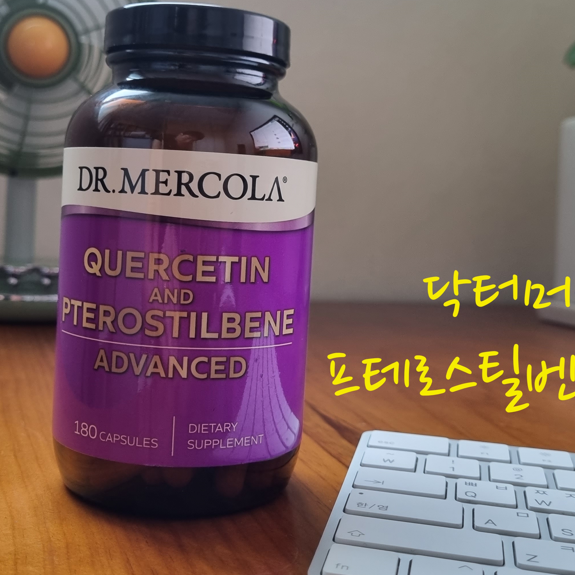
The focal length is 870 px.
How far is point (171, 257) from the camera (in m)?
0.227
